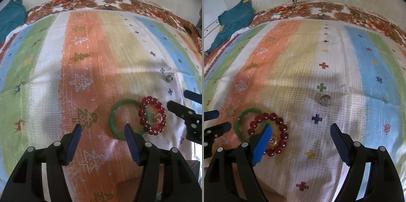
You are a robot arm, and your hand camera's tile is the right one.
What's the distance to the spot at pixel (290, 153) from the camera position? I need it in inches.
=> 5.1 inches
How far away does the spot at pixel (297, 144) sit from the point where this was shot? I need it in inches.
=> 5.3 inches
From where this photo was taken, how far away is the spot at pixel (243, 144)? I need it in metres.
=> 0.067 metres
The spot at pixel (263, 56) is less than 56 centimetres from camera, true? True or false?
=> True
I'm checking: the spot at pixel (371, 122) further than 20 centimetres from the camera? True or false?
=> False
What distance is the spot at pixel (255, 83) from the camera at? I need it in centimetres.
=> 19.4 centimetres
